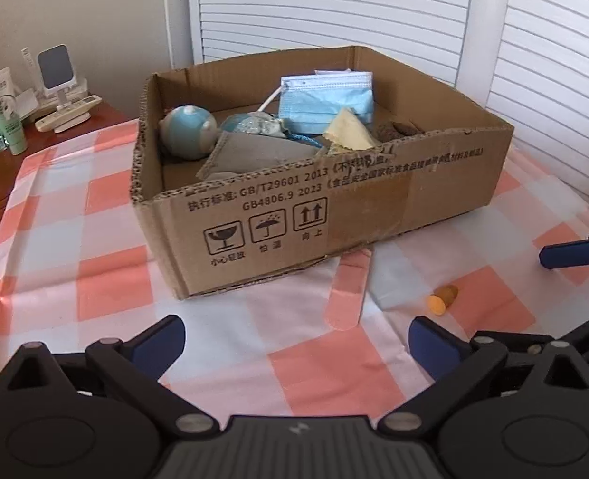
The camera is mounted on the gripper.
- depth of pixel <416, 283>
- Approximately 21.9 cm
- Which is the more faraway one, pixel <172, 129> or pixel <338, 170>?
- Pixel <172, 129>
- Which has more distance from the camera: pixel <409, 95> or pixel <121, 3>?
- Pixel <121, 3>
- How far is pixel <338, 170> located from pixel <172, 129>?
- Approximately 15.6 cm
